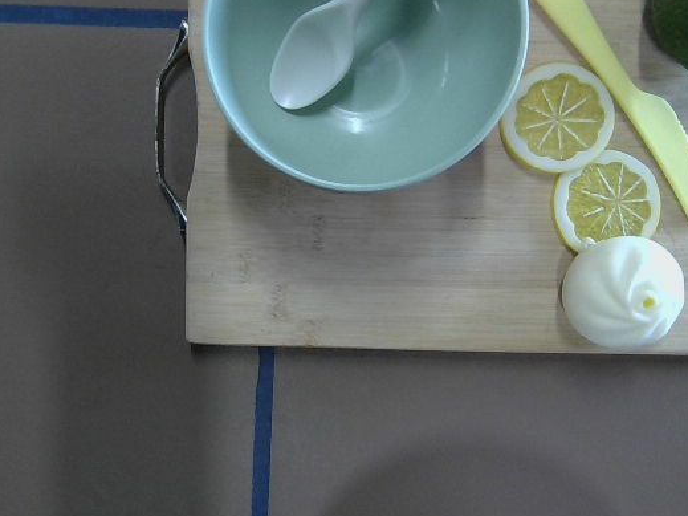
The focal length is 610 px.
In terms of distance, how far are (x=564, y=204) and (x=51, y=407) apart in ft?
1.007

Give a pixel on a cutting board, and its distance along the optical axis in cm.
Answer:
(420, 287), 33.8 cm

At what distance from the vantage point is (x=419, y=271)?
338 mm

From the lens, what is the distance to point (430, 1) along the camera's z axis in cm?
30.0

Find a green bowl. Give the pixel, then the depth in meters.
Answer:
(361, 53), 0.311 meters

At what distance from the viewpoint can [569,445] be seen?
0.354 metres

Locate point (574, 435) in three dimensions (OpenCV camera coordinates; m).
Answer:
(0.130, 0.101, 0.353)

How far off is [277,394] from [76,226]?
0.147m

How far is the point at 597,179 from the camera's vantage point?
33.7 cm

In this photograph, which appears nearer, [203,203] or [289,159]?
[289,159]

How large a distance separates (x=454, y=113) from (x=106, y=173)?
19.0 centimetres

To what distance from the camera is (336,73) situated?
29.6 cm

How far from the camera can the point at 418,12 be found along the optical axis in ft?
0.997

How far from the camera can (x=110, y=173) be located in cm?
33.5

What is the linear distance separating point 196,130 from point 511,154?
0.172m

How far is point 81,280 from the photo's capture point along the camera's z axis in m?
0.338

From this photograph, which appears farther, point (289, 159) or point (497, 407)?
point (497, 407)

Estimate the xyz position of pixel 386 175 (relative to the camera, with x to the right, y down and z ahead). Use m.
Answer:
(0.018, -0.036, 0.270)
